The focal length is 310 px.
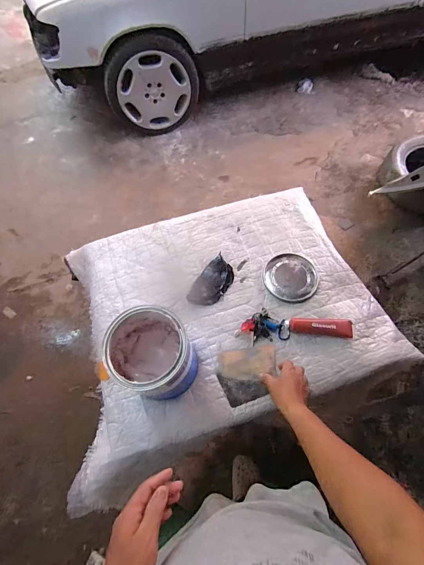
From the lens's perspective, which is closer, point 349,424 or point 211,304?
point 211,304

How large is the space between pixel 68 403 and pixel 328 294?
1.342 meters

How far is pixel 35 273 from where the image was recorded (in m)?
1.786

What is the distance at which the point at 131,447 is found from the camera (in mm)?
695

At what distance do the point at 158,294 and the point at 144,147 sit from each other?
1813 millimetres

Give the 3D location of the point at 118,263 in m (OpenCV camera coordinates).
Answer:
(-0.279, -0.058, 0.911)

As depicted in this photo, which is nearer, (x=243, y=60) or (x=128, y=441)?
(x=128, y=441)

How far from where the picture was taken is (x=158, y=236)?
0.947 metres

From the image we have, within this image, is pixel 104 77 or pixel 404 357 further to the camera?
pixel 104 77

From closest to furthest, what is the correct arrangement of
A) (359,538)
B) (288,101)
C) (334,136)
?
(359,538) < (334,136) < (288,101)

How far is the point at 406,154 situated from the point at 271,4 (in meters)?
1.300

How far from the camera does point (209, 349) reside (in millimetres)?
777

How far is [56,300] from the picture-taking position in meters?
1.706

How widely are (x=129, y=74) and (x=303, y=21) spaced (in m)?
1.289

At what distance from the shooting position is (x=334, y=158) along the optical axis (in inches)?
83.21

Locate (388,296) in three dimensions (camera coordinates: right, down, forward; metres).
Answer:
(0.964, 0.078, 1.672)

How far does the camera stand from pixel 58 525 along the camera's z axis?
1.327m

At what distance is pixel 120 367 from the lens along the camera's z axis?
0.652 meters

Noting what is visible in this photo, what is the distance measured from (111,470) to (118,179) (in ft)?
6.315

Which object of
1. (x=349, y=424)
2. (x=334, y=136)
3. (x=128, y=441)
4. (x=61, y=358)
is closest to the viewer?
(x=128, y=441)

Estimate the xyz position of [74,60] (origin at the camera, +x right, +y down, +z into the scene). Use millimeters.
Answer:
(-861, -1393, 1919)

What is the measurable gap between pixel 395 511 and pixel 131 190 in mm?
2130

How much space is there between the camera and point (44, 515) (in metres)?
1.358
